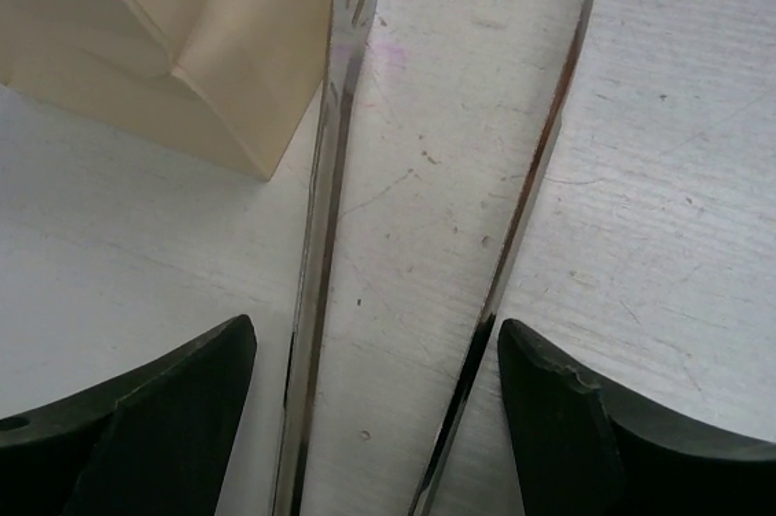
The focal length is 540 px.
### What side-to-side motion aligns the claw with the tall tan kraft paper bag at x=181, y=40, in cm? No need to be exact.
Left by 4 centimetres

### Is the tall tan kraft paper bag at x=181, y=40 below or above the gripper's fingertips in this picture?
Above

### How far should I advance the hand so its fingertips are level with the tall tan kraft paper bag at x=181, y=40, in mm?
Around 34 millimetres

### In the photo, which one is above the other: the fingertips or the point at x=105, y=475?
The fingertips

